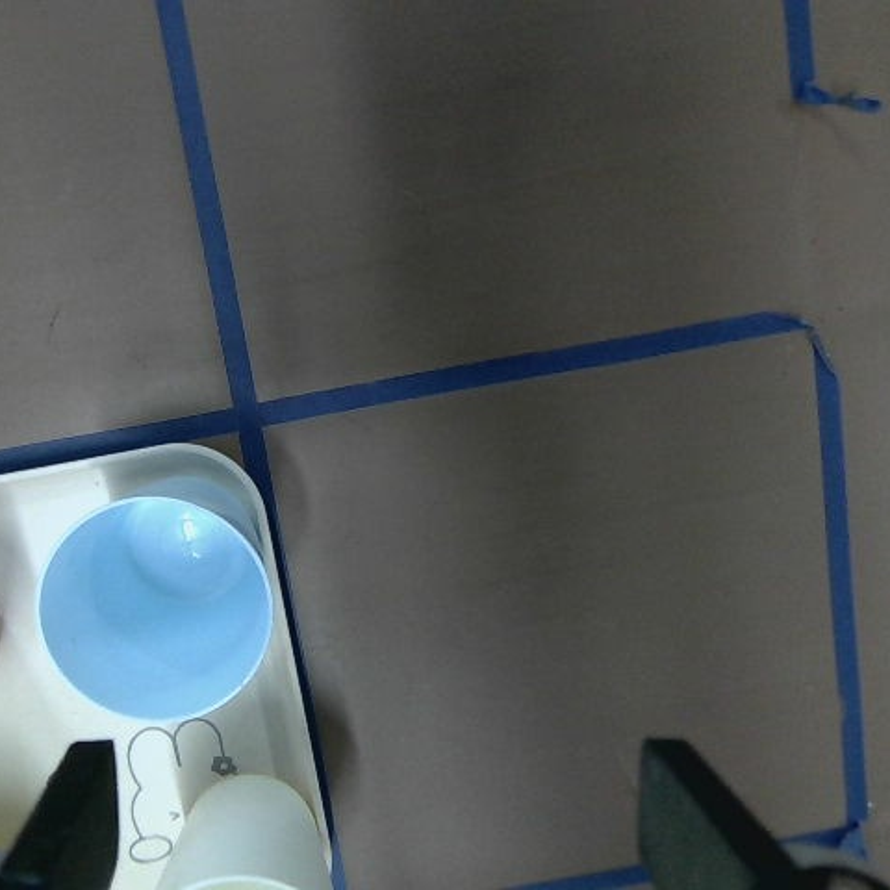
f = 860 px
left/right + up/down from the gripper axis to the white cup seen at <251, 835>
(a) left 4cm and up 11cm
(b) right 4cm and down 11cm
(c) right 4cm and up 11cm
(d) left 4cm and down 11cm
d
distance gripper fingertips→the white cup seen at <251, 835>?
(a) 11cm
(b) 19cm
b
